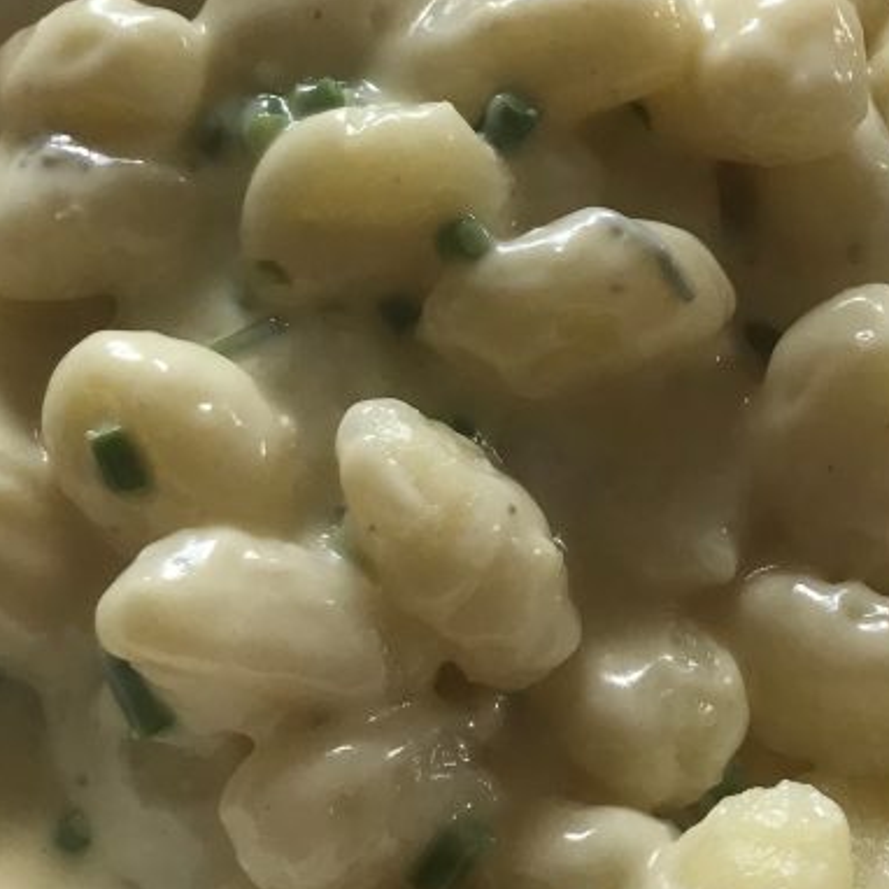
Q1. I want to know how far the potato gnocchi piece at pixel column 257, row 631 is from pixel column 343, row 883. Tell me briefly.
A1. I'd say 2.5cm.

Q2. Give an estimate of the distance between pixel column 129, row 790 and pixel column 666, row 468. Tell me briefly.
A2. They're about 6.1cm apart.

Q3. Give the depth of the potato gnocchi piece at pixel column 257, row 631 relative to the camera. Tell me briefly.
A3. Somewhere near 30.1cm.

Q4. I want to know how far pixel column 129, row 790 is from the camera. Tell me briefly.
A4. Maybe 31.5cm.

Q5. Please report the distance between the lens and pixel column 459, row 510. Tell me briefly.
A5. Its depth is about 30.3cm.

